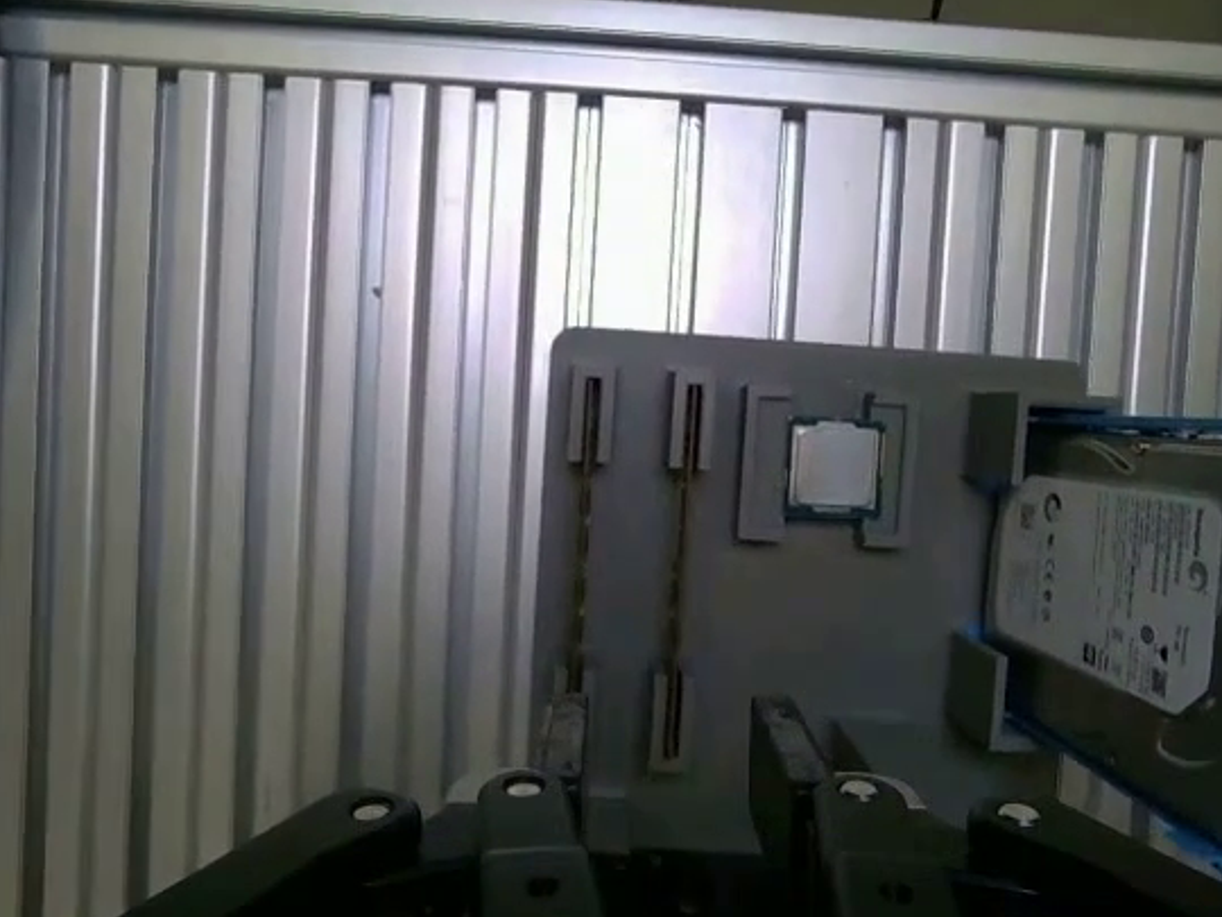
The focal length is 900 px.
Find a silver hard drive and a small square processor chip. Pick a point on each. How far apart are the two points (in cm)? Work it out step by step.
Silver hard drive: at (1150, 605), depth ≈ 24.7 cm
Small square processor chip: at (833, 469), depth ≈ 32.7 cm
Difference across the image ≈ 7.7 cm
Depth difference = 32.7 − 24.7 = 8.0 cm
Distance = √(difference across the image² + depth difference²) = √(7.7² + 8.0²) = 11.1 cm
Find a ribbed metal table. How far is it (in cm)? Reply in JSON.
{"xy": [225, 460], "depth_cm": 33.9}
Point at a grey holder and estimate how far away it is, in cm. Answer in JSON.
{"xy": [788, 616], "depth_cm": 34.0}
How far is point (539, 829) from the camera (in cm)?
10.0
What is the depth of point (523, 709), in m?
0.346
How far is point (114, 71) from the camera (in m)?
0.334
